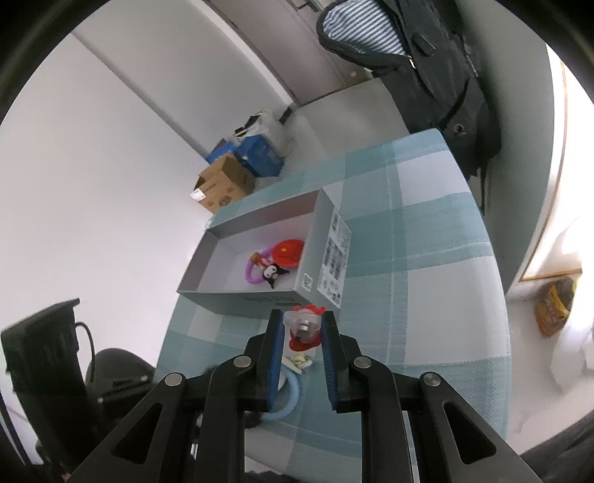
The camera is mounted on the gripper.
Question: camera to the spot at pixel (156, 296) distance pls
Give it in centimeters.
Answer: approx. 93.1 centimeters

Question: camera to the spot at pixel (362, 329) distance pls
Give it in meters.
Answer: approx. 0.165 meters

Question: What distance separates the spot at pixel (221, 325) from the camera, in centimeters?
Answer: approx. 26.0 centimeters

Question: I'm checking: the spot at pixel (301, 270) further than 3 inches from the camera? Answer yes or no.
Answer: yes

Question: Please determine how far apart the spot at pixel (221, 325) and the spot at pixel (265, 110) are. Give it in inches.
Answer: approx. 58.8 inches

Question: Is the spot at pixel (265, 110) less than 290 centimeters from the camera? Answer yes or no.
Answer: yes

